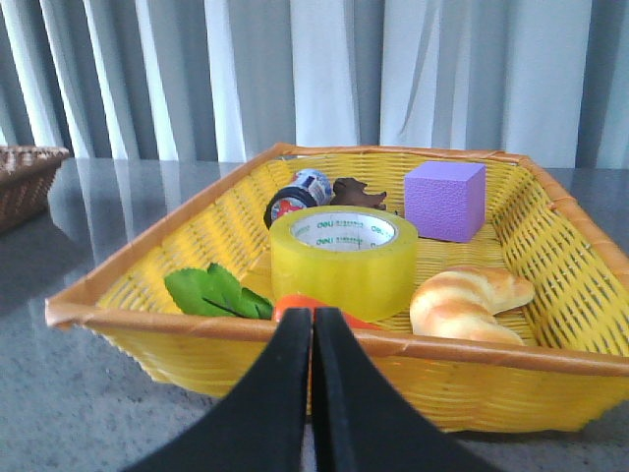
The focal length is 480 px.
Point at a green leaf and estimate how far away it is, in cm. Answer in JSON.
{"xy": [216, 292], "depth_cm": 28.1}
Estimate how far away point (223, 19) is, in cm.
70.2
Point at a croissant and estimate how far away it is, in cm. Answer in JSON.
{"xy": [471, 300], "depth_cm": 28.4}
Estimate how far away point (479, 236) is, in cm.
45.6
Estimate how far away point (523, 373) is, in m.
0.198
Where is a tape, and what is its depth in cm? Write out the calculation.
Pixel: (343, 257)
Edges: (271, 254), (416, 270)
Size in the image = sqrt((416 - 271)^2 + (270 - 254)^2) = 146 px
True size ≈ 10.3 cm
Distance from the camera = focal length * true size / size in the image = 480 * 10.3 / 146 = 33.9 cm
